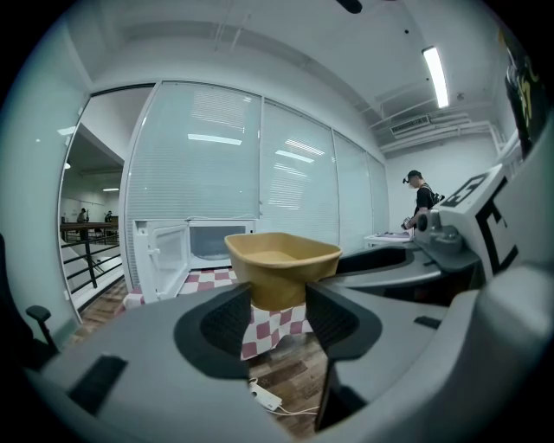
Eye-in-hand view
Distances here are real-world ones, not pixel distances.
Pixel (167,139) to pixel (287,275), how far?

49.8 inches

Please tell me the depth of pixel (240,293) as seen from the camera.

3.0 inches

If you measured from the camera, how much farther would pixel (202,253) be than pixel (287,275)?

25.0 inches

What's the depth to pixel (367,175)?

84.3 inches

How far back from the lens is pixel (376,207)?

91.6 inches

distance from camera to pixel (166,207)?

29.9 inches

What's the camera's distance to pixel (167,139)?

28.6 inches

